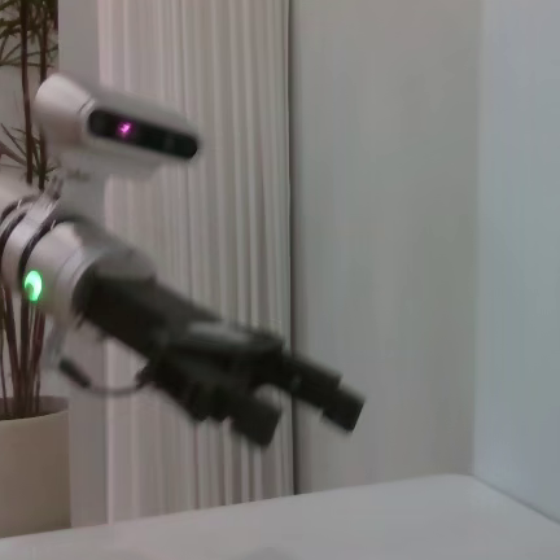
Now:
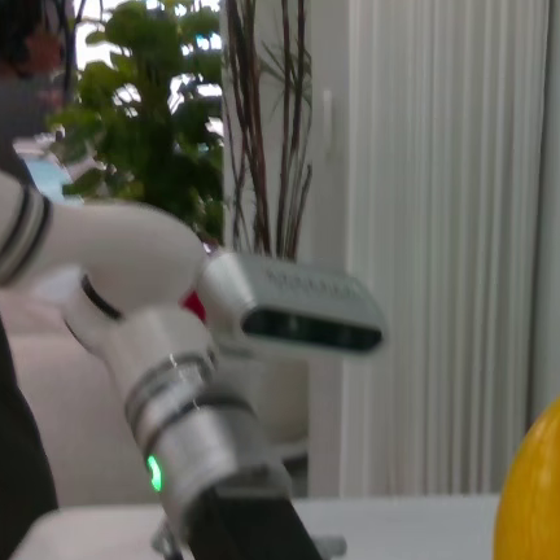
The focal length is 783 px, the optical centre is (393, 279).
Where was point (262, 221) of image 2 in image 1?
[2, 305]
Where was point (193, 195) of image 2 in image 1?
out of view
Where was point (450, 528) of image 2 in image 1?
[238, 522]
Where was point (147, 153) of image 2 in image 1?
out of view
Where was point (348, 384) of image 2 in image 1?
[110, 458]
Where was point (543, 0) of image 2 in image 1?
[285, 94]
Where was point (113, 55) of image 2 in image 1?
out of view
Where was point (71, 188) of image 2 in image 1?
out of view
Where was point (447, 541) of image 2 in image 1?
[237, 531]
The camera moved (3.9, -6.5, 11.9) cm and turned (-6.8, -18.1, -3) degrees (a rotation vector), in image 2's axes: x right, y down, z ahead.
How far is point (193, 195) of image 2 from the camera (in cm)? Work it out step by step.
Match in image 1: out of view, so can't triangulate
Estimated depth ≈ 291.4 cm
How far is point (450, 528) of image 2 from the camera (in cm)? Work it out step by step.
Match in image 1: (238, 522)
Lens distortion: small
Without the rotation = (238, 522) rotated by (6.8, 18.1, 3) degrees = (479, 418)
Shift in y = 418 - 528 = -110 px
Pixels from centre = 418 - 279 = 139 px
Depth = (focal length × move down - pixels from centre × move ahead) / shift = (783 × (-6.5) - 139 × 11.9) / (-110) = (-5089.5 - 1654.1) / (-110) = -6743.6 / (-110) = 61.3 cm
